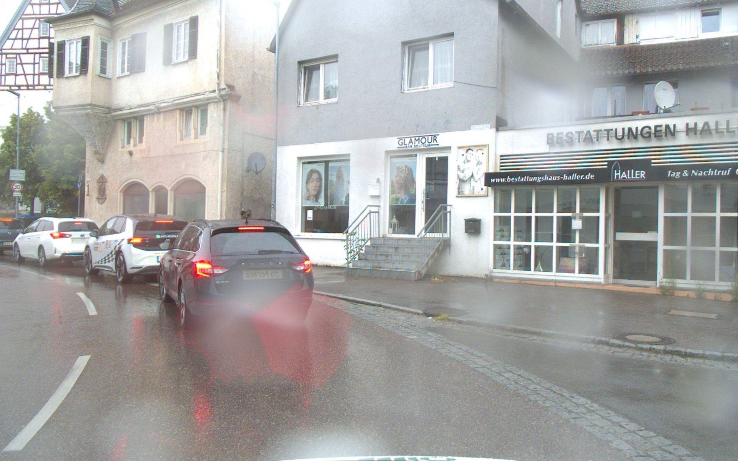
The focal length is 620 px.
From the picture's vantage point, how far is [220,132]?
72.3 feet

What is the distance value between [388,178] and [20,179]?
2966 centimetres

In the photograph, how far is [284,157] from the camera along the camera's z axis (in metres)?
20.0

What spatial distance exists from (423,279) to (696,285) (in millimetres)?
5924

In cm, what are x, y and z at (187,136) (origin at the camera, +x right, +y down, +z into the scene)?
(-712, -327, 2354)

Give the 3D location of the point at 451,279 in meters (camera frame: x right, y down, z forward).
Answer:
(1.89, 1.24, 15.24)

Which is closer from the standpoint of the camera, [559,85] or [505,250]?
[505,250]

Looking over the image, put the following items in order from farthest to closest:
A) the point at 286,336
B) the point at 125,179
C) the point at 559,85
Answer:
the point at 125,179 > the point at 559,85 > the point at 286,336

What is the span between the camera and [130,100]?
81.9 ft

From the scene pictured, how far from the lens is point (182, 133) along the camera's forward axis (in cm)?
2350

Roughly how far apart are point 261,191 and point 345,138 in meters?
5.93

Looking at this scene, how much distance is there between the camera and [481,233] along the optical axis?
52.3ft

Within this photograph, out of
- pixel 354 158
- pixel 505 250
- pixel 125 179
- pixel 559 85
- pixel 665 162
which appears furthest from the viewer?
pixel 125 179

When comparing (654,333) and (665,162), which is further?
(665,162)

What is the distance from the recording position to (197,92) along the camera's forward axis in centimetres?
2234

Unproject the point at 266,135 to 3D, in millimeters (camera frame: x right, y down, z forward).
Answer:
(-4122, -3295, 23472)

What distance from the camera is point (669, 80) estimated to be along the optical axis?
2286 centimetres

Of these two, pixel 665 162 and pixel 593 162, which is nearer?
pixel 665 162

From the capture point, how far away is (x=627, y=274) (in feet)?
55.3

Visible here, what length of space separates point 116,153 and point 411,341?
864 inches

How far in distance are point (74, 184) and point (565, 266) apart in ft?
102

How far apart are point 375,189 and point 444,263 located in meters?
2.95

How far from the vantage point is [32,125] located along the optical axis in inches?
1680
